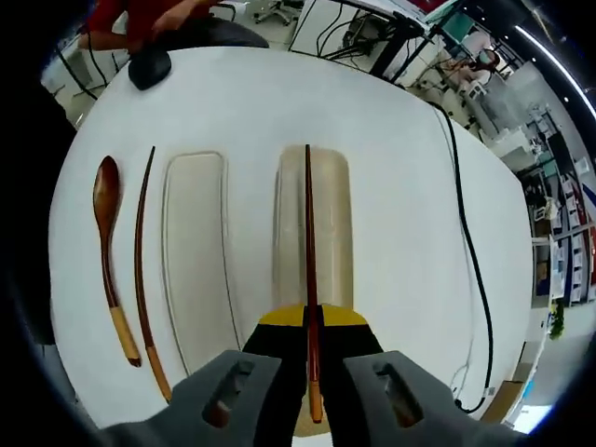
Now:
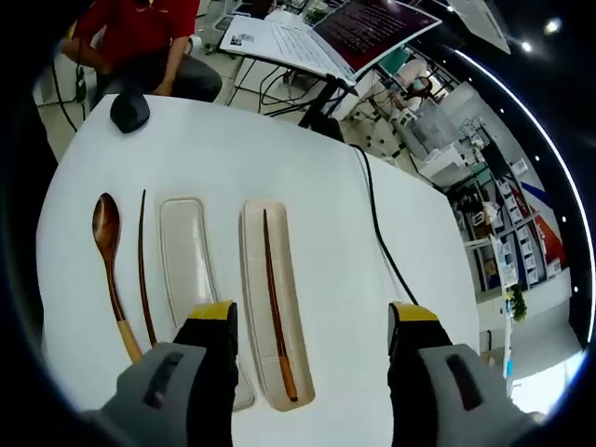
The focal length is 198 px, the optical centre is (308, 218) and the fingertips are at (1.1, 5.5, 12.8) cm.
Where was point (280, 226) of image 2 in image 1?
[339, 187]
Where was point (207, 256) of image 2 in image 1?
[221, 223]
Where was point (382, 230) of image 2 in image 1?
[465, 211]
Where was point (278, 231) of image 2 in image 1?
[336, 193]
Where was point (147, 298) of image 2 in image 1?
[142, 278]
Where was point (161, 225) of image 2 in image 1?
[167, 187]
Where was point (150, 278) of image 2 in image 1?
[147, 254]
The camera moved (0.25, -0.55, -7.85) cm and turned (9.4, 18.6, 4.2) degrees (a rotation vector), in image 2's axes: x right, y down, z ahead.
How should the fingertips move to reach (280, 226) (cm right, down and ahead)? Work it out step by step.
In image 1: (339, 187)
Lens distortion: small
With the camera's turn undone = (339, 187) rotated by (-9.4, -18.6, -4.2) degrees = (273, 220)
Shift in x = 273 − 280 = -7 px, too small to triangulate
Depth by eye ≈ 23.8 cm
Right of the camera = (x − centre x) × depth / focal length = (280 − 308) × 23.8 / 198 = -3.4 cm
Down from the camera = (y − centre y) × depth / focal length = (226 − 218) × 23.8 / 198 = 1.0 cm
From the fingertips = (right, down, depth) − fingertips = (-3.4, 1.0, 23.8) − (1.1, 5.5, 12.8) = (-4.5, -4.5, 11.0) cm
If I closed now, would that point be between the fingertips? no
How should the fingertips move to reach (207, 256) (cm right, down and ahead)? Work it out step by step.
In image 1: (221, 223)
Lens distortion: too large to triangulate
Depth by eye ≈ 18.5 cm
Right of the camera ≈ -10.6 cm
Down from the camera ≈ 4.0 cm
From the fingertips = (right, down, depth) − fingertips = (-10.6, 4.0, 18.5) − (1.1, 5.5, 12.8) = (-11.7, -1.5, 5.7) cm
If I closed now, would that point be between the fingertips? no
